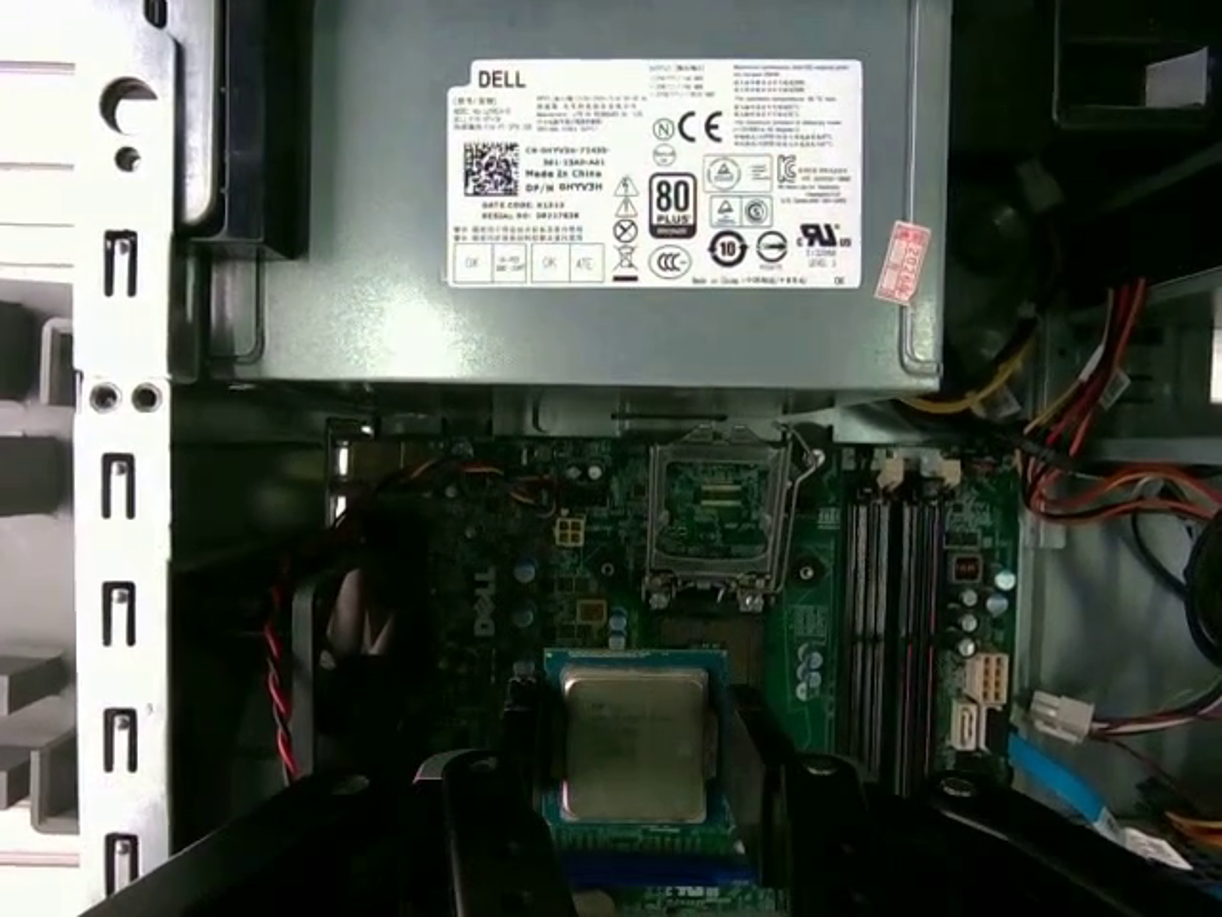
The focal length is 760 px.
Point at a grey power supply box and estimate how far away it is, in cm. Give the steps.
Position in the image: (575, 191)
Endpoints: (312, 184), (943, 197)
Apparent span = sqrt((943 - 312)^2 + (197 - 184)^2) = 631 px
Real span: about 11.9 cm
Depth = focal length * real span / apparent span = 760 * 11.9 / 631 = 14.3 cm
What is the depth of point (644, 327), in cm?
14.3
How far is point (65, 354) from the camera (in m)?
0.26
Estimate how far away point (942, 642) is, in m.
0.28
